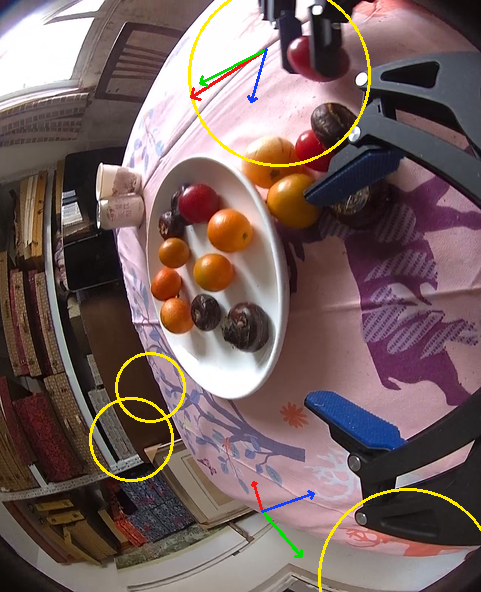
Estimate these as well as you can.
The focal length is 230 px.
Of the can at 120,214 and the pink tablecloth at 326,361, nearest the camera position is the pink tablecloth.
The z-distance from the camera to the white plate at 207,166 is 176 millimetres.
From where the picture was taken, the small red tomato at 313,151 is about 112 millimetres away.
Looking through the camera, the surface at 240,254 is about 202 millimetres away.
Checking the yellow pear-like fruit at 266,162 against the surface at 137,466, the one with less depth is the yellow pear-like fruit at 266,162.
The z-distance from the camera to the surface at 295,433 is 207 millimetres.
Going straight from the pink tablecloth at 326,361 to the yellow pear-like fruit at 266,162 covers 153 millimetres.
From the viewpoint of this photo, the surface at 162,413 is 990 millimetres away.
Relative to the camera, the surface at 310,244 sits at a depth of 158 millimetres.
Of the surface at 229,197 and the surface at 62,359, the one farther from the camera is the surface at 62,359.
